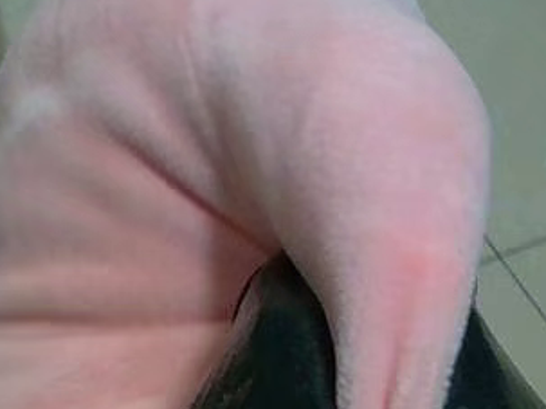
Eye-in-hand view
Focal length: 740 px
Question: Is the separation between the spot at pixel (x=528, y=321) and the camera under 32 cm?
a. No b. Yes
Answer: a

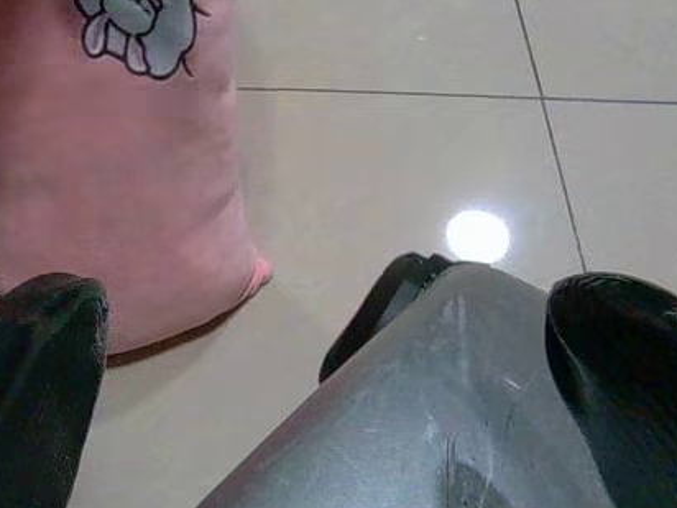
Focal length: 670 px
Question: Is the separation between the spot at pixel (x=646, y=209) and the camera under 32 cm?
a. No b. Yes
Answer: a

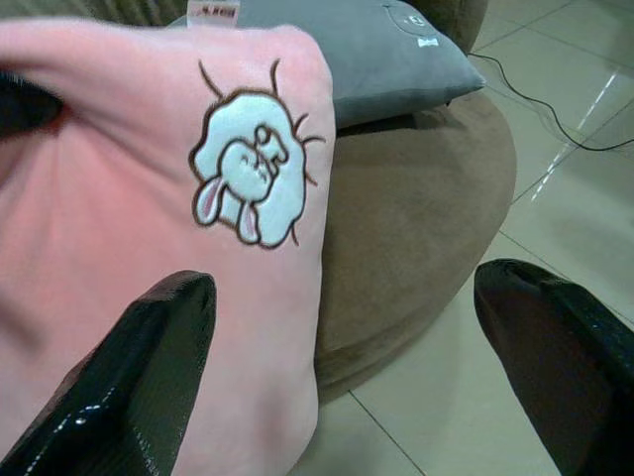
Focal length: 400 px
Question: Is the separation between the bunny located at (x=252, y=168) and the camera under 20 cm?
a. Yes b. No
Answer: b

